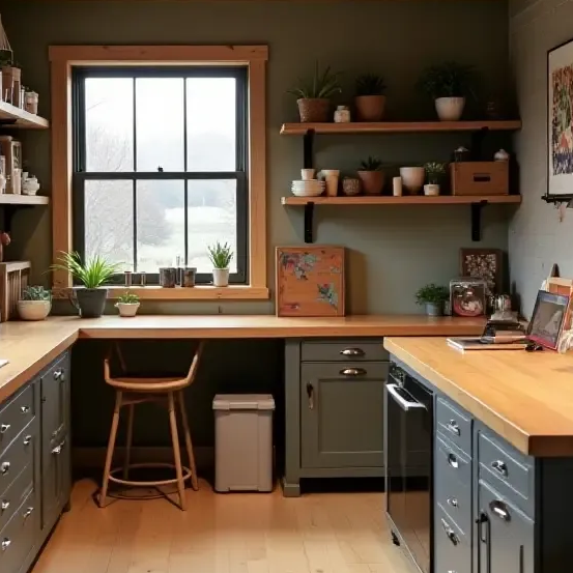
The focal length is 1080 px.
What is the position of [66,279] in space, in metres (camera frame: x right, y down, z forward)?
(-1.21, -0.04, 5.90)

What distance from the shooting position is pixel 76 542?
15.3ft

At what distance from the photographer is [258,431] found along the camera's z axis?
5.49 meters

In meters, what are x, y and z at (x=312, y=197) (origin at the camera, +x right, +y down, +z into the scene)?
(0.14, -0.47, 5.67)

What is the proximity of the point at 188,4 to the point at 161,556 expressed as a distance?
300 cm

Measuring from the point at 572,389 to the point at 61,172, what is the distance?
335 centimetres

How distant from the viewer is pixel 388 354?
540 cm

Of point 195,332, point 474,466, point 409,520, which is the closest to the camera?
point 474,466

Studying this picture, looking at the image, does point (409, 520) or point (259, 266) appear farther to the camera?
point (259, 266)

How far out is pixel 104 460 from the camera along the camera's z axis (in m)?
5.91

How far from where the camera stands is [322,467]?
5.45 m

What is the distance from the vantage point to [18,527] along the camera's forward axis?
12.8ft

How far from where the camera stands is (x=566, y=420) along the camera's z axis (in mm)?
2902

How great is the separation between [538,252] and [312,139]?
4.48 ft

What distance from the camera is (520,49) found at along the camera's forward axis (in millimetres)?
5649

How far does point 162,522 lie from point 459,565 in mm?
1861

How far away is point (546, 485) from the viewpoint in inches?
108

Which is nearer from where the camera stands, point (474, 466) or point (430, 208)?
point (474, 466)

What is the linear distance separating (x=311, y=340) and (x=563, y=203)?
1384mm

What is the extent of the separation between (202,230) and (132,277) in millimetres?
477

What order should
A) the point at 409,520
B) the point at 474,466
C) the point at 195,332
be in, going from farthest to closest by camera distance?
the point at 195,332 > the point at 409,520 > the point at 474,466

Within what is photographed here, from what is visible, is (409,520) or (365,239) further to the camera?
(365,239)

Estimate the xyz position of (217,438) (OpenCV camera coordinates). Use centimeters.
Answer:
(-35, 78, 549)
